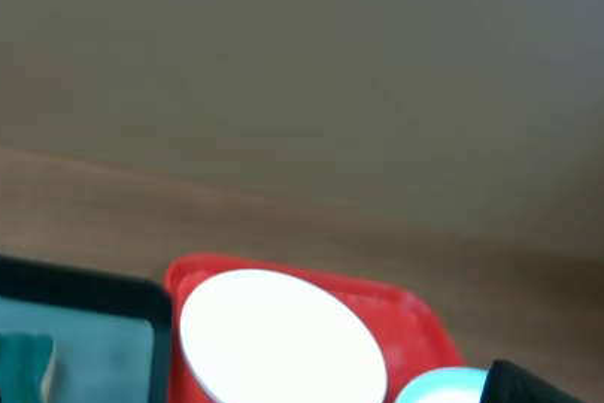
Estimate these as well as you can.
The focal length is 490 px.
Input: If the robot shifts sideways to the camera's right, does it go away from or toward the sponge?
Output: away from
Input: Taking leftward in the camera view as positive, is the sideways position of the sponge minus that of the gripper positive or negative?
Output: positive
